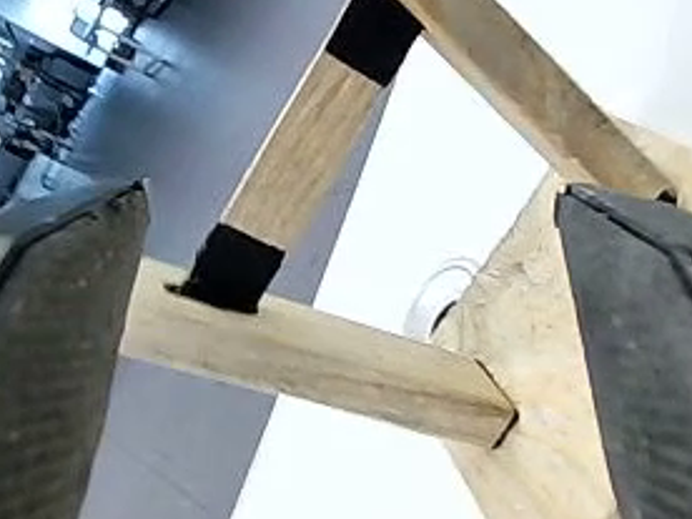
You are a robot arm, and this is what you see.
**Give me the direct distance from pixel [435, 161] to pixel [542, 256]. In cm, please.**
Around 13.8 cm, point to point.

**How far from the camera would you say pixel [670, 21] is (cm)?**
Roughly 29.9 cm.

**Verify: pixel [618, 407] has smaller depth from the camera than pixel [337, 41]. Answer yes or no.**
Yes

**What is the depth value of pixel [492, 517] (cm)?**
Around 25.4 cm.

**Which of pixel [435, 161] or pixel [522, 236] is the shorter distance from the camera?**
That's pixel [522, 236].

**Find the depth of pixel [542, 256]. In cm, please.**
Maybe 28.9 cm.

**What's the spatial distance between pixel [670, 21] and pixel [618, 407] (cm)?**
Around 26.8 cm.

